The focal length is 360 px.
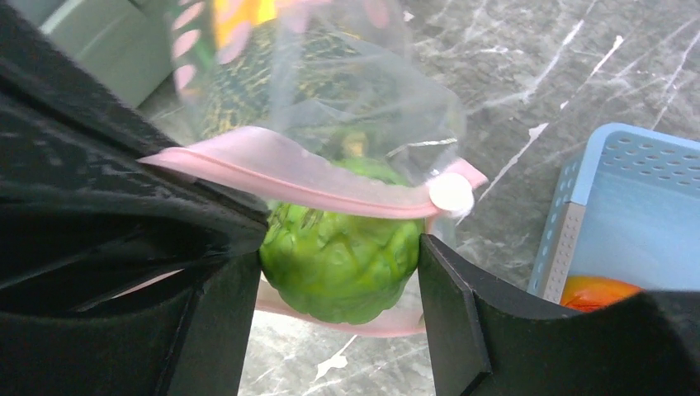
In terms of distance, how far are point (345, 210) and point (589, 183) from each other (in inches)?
8.67

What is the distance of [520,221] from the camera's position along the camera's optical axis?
333mm

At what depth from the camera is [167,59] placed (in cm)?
37.4

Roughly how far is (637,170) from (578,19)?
16.3cm

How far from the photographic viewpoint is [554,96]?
34.5 cm

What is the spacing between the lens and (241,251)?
110 mm

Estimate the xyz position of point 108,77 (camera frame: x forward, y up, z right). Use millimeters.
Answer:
(328, 111, -230)

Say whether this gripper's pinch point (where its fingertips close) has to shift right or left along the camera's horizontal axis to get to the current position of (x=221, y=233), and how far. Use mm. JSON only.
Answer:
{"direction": "left", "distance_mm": 29}

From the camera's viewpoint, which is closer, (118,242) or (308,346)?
(118,242)

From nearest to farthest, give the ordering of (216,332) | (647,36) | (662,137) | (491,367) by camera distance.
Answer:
1. (491,367)
2. (216,332)
3. (662,137)
4. (647,36)

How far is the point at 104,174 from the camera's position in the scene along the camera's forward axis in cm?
6.1

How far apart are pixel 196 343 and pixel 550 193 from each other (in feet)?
1.099

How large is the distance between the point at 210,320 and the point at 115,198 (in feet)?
0.142

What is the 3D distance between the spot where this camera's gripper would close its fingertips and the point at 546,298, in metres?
0.173

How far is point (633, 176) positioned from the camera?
31.5 centimetres

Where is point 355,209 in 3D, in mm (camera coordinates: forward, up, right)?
(111, -4, 0)

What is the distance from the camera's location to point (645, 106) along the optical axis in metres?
0.333

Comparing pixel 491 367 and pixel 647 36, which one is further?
pixel 647 36

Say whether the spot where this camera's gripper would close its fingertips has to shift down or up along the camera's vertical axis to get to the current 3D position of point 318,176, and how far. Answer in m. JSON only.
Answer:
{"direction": "up", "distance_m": 0.024}

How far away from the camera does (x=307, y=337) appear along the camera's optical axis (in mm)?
344

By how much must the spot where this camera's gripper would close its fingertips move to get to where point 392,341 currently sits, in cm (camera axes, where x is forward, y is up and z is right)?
(18.4, -11.6, 3.9)

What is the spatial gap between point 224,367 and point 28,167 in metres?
0.073

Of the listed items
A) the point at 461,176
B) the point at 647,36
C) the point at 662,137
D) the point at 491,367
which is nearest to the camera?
the point at 491,367

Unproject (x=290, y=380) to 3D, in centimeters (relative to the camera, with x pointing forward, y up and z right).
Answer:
(34.0, -17.6, -6.3)

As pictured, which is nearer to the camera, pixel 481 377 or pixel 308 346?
pixel 481 377

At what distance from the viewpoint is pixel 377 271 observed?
0.127 m
